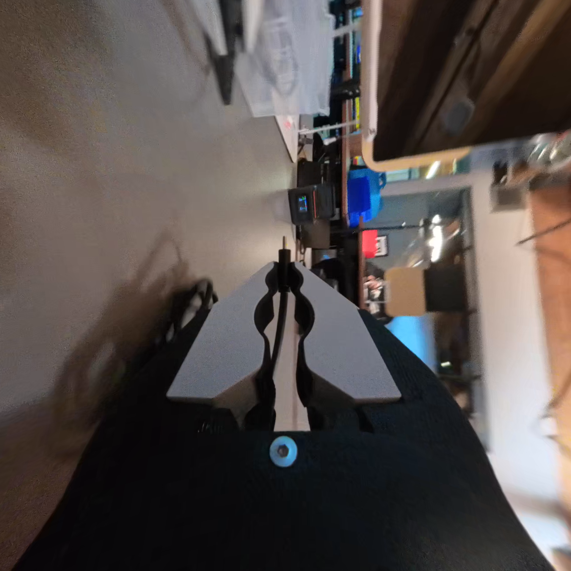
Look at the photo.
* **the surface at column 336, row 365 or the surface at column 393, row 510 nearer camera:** The surface at column 393, row 510.
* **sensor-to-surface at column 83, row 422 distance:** 13.0 centimetres.
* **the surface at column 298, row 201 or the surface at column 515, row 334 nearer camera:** The surface at column 298, row 201.
